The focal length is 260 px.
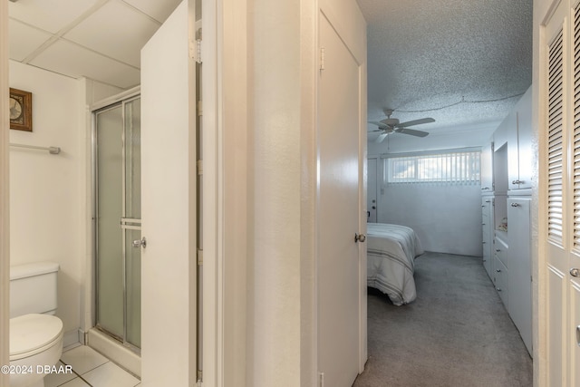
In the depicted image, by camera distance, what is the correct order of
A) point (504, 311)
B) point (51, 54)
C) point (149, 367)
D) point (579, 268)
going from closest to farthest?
point (579, 268) → point (149, 367) → point (51, 54) → point (504, 311)

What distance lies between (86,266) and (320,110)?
230cm

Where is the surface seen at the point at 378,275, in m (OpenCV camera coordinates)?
(0.98, 0.92, 2.94)

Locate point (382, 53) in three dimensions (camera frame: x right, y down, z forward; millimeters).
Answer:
(821, -1241, 2334)

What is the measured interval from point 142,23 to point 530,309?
3.27 meters

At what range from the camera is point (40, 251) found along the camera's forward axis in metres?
2.01

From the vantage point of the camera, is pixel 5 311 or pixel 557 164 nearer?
pixel 5 311

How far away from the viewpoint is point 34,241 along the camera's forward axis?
78.2 inches

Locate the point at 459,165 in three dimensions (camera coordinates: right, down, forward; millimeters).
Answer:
(3369, -560, 5266)

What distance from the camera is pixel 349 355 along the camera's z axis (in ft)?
5.17

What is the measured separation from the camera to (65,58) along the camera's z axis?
193 cm

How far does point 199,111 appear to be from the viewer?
1270 mm

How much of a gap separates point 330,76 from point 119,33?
1.40 m

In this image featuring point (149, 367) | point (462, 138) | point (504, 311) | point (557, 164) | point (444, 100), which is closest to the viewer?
point (557, 164)

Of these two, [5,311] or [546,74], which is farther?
[546,74]

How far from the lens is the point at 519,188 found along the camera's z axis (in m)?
2.25

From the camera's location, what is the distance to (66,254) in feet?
7.07

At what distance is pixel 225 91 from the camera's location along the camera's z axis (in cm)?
110

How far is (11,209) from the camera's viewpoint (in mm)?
1869

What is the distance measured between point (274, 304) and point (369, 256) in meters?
2.17

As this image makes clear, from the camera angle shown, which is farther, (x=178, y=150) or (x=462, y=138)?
(x=462, y=138)

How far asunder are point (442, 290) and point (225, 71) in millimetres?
3517

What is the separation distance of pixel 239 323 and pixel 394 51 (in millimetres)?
2411
